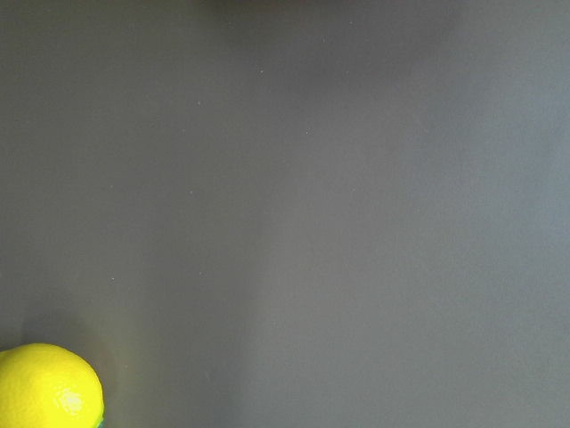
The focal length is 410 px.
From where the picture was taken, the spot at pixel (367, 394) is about 333 millimeters away.
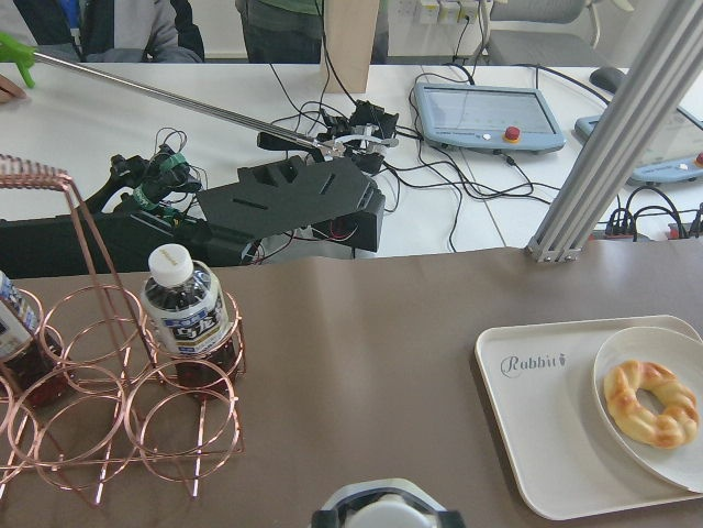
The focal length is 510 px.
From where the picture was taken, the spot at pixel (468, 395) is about 580 millimeters away.
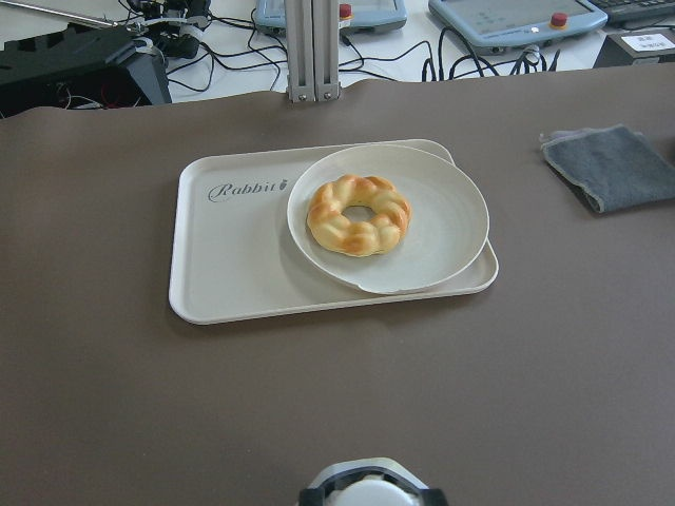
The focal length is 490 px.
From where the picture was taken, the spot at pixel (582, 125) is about 613 millimeters away.
